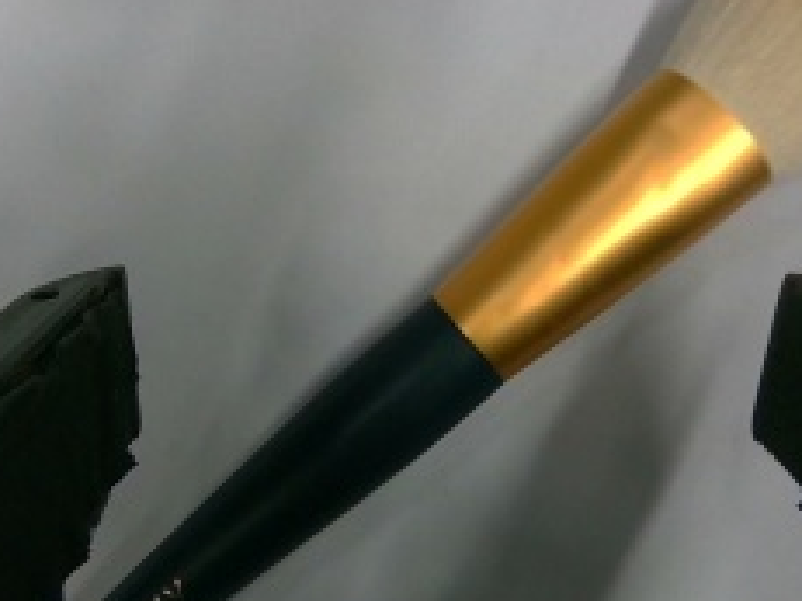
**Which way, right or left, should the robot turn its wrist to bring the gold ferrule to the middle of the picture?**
right

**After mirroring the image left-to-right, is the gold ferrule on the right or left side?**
left

